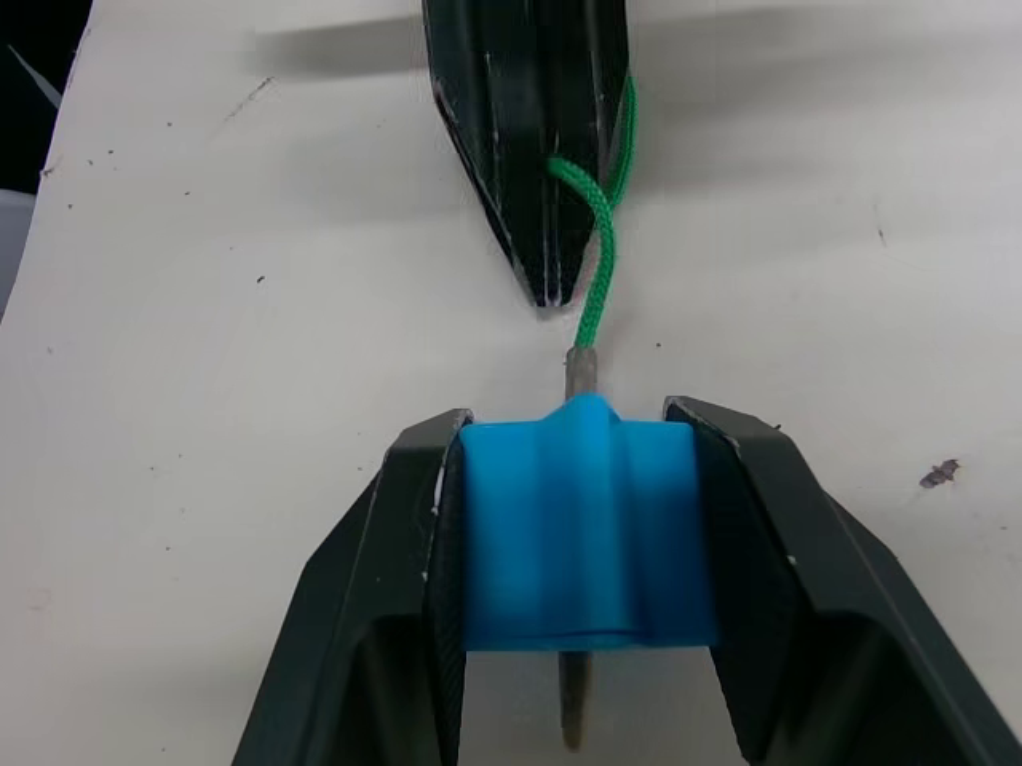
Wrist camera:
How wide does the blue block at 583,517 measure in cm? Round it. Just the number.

3

